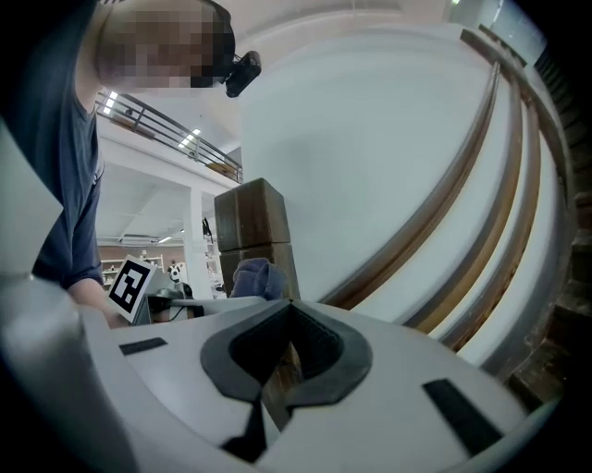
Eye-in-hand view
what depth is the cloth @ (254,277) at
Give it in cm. approx. 16.3 cm
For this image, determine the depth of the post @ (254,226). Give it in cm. approx. 29.5 cm
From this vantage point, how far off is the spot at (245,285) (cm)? approx. 15.5 cm
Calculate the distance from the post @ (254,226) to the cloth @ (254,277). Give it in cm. approx. 15.4 cm
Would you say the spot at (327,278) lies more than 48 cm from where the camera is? no
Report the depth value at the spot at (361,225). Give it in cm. approx. 35.8 cm
